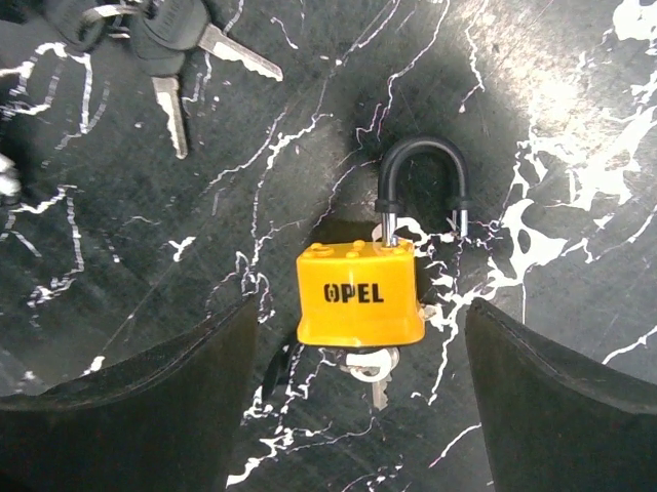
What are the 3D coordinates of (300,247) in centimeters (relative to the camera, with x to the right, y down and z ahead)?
(-1.2, 0.1, 19.2)

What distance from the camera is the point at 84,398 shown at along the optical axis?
6.9 centimetres

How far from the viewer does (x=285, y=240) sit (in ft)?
0.631

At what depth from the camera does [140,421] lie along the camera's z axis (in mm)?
74

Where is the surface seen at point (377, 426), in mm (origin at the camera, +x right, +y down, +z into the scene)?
(24, 89, 216)

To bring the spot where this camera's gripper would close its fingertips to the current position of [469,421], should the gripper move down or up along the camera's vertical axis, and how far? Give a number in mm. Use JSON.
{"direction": "down", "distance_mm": 62}

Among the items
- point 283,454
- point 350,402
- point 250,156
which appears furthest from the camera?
point 283,454

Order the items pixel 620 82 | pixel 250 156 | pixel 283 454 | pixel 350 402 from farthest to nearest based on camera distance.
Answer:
pixel 283 454 → pixel 350 402 → pixel 250 156 → pixel 620 82

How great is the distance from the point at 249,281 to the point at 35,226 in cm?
10.9

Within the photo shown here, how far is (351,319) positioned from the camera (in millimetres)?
164

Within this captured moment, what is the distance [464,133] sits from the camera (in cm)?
15.9

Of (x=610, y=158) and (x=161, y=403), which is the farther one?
(x=610, y=158)

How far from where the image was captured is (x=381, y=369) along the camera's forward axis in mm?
183

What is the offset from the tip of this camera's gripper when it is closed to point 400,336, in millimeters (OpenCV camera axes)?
(16, 13, 14)

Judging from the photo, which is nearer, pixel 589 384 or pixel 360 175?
pixel 589 384

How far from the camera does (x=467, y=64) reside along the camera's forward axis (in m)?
0.151

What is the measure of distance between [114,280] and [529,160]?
7.64 inches

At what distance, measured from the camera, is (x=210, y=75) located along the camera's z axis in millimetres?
176

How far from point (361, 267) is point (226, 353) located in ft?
0.199

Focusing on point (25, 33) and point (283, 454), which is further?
point (283, 454)

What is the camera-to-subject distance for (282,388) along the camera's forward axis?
0.221 m

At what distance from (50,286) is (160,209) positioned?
81mm

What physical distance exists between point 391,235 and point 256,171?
62 millimetres

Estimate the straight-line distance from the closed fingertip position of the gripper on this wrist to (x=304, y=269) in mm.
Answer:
29

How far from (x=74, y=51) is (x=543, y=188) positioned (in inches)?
7.54

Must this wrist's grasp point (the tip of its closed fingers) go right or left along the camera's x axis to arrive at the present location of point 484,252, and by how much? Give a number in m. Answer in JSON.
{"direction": "right", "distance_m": 0.051}

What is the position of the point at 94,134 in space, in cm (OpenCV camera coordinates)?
(-9.9, -4.7, 19.7)
